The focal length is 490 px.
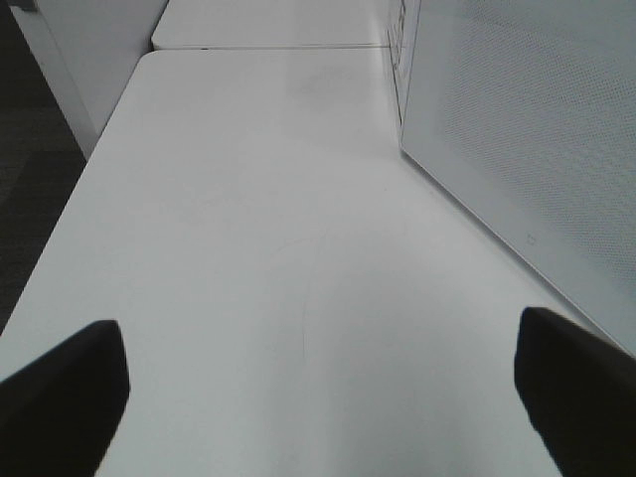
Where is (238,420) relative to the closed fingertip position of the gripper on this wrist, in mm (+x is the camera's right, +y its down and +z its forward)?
(-56, 114, 233)

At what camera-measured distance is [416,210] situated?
19.16 inches

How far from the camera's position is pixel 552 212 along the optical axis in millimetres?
379

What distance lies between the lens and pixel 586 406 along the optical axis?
9.4cm

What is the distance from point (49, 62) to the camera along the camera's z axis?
1.674 ft

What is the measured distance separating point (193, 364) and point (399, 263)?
0.641ft

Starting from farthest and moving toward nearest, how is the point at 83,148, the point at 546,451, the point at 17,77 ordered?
1. the point at 17,77
2. the point at 83,148
3. the point at 546,451

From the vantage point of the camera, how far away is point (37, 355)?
393 millimetres

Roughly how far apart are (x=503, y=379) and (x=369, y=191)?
0.720ft

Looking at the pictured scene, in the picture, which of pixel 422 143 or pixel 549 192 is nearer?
pixel 549 192

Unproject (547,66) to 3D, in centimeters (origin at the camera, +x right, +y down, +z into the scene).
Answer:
(15.5, -10.1, 33.2)

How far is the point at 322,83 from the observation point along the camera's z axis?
25.32 inches

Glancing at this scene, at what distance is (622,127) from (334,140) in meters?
0.312

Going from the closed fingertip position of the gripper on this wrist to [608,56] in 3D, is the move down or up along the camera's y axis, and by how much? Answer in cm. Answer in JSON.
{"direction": "up", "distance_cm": 12.6}

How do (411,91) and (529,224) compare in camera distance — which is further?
(411,91)

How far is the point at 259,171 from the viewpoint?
0.534 meters

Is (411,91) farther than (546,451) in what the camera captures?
Yes

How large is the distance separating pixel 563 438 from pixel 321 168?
44.4 cm

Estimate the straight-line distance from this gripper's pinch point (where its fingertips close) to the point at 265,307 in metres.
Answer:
0.302

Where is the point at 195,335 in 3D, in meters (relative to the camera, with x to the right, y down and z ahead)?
(-0.099, 0.097, 0.401)

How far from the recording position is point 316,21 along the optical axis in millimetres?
758

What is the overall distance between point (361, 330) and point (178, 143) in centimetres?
31.5

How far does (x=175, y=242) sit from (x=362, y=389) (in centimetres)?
22.3

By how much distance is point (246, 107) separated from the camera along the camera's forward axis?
2.013 ft

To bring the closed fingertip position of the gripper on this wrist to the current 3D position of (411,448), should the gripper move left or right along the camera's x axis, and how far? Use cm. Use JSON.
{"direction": "right", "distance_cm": 6.5}

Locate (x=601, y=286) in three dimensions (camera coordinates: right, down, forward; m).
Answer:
(0.211, 0.052, 0.367)

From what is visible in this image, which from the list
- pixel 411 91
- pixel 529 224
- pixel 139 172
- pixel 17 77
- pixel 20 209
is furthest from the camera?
pixel 17 77
